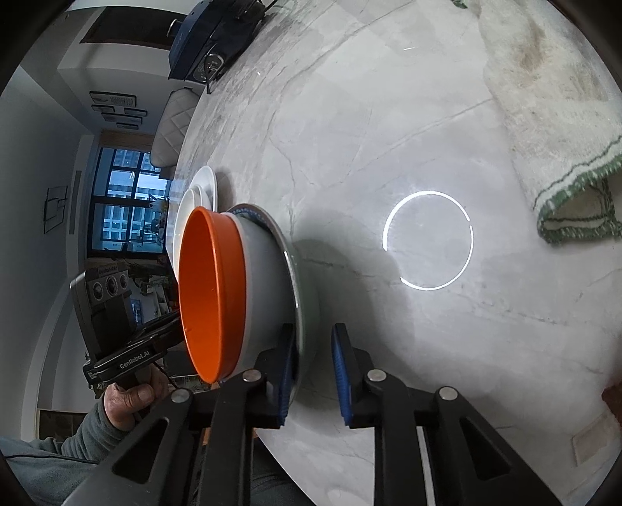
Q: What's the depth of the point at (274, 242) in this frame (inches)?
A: 5.0in
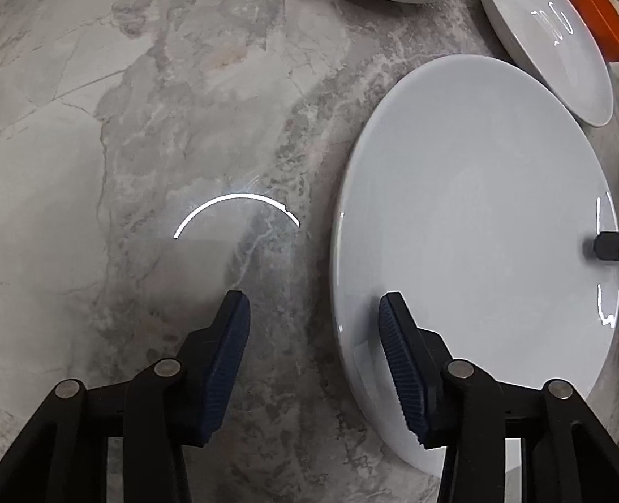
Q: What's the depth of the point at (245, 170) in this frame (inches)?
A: 5.1in
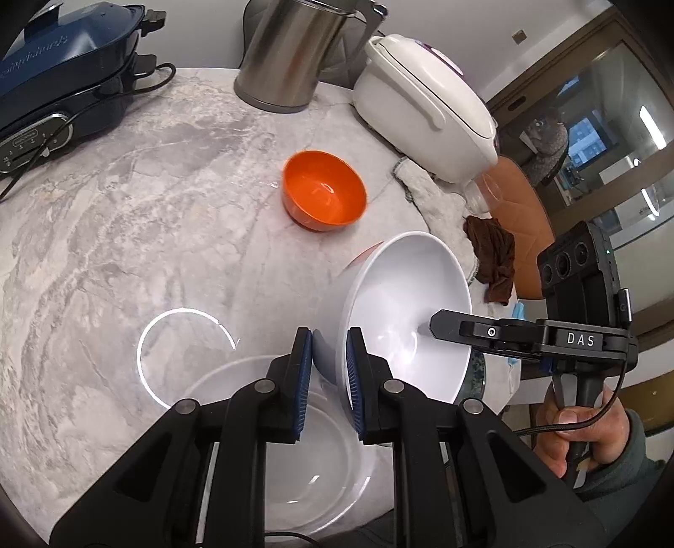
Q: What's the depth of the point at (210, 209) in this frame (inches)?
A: 11.3in
